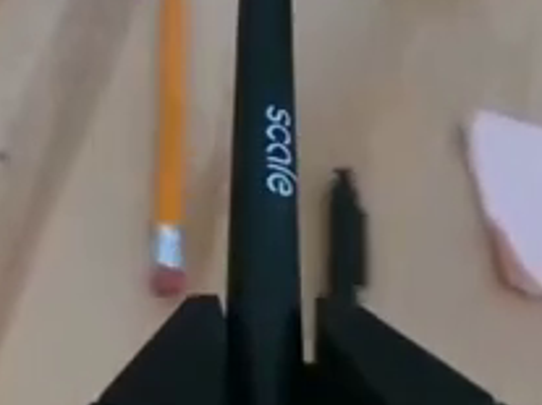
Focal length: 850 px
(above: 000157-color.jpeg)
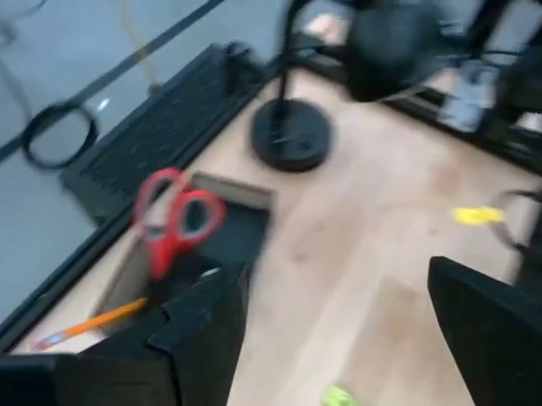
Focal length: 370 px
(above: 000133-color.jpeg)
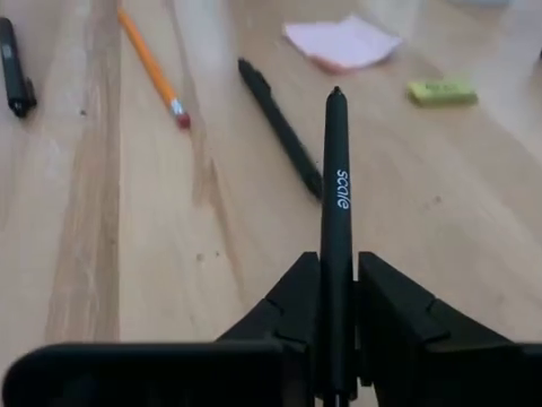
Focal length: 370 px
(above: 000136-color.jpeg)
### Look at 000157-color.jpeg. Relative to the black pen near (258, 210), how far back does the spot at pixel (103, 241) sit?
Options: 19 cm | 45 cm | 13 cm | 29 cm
13 cm

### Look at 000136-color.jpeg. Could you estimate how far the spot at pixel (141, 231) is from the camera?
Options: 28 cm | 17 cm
17 cm

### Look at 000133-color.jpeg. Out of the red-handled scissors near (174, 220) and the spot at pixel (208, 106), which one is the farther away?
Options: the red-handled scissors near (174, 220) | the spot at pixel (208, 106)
the spot at pixel (208, 106)

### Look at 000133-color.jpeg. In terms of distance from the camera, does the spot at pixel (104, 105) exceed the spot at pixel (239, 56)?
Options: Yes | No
Yes

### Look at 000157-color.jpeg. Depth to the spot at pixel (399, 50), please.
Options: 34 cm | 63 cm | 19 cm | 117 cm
34 cm

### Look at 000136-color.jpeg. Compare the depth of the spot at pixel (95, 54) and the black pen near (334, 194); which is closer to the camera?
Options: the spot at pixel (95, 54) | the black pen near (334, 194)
the black pen near (334, 194)

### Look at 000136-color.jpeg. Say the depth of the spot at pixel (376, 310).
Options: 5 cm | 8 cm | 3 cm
8 cm

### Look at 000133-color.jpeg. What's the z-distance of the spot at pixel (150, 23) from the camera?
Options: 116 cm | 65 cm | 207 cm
207 cm

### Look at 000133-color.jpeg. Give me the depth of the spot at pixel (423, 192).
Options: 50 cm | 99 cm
50 cm

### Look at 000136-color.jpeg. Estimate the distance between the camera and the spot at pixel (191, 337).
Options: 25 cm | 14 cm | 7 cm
14 cm

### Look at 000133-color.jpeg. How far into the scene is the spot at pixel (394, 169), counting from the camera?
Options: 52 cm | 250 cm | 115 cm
52 cm

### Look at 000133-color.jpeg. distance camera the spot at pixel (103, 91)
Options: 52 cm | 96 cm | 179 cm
179 cm

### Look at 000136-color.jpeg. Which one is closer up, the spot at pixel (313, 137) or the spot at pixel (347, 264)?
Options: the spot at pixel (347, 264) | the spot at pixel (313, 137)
the spot at pixel (347, 264)

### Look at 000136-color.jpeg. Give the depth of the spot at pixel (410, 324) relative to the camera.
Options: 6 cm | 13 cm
6 cm

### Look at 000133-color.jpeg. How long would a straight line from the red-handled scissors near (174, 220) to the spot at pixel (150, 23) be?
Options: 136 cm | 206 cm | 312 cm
206 cm

